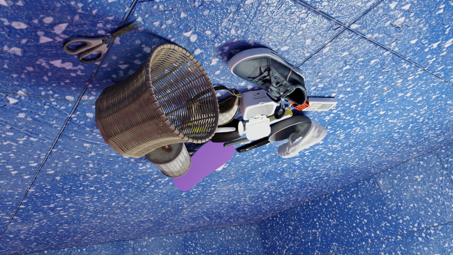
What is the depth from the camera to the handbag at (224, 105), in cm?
96.2
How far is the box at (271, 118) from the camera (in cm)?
115.0
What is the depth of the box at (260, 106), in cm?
104.8
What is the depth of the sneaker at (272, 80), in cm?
86.7
